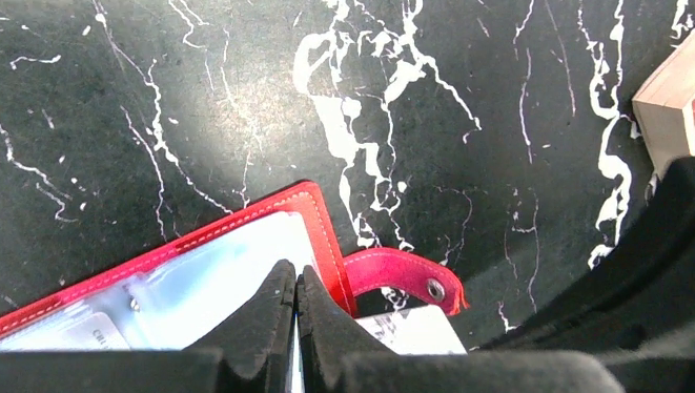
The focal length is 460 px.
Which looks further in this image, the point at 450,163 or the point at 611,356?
the point at 450,163

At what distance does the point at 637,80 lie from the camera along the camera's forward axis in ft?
0.785

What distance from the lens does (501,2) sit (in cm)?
18.7

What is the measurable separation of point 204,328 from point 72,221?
0.204 feet

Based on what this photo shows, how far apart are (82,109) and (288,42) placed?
0.070m

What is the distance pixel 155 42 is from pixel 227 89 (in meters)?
0.027

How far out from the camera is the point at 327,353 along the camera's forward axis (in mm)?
75

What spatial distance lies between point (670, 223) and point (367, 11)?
0.115 meters

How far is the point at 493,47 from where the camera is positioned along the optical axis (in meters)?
0.193

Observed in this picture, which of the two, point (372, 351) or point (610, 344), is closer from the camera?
point (372, 351)

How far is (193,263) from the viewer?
0.163 metres

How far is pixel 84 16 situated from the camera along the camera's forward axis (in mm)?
125

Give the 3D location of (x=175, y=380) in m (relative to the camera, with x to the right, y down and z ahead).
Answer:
(-0.012, 0.013, 0.031)

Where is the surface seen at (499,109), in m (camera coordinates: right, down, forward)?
(0.066, -0.038, 0.207)

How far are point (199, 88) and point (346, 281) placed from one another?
0.100m

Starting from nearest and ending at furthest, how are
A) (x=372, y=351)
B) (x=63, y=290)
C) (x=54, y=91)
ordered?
(x=372, y=351) → (x=54, y=91) → (x=63, y=290)

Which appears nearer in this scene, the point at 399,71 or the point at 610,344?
the point at 610,344

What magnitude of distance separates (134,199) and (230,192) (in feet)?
0.110

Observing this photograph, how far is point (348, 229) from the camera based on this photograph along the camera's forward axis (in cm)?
19.4

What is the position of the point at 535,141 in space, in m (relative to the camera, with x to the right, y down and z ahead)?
(0.087, -0.026, 0.224)

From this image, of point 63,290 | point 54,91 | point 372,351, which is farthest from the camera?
point 63,290

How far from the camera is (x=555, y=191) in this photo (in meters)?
0.243

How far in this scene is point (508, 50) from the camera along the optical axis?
0.197m
